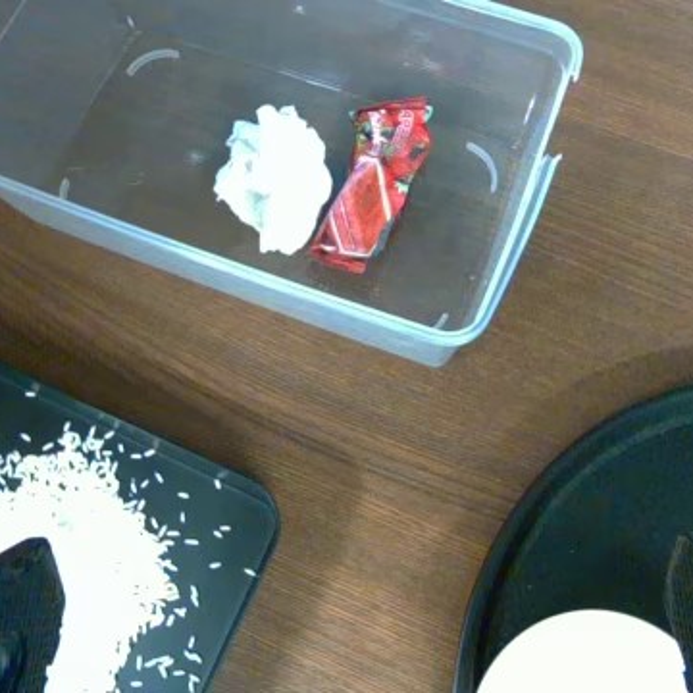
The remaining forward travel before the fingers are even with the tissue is 30.7 cm.
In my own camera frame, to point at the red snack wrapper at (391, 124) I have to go up.
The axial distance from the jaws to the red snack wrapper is 34.5 cm.
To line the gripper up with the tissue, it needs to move 5.5 cm to the left.
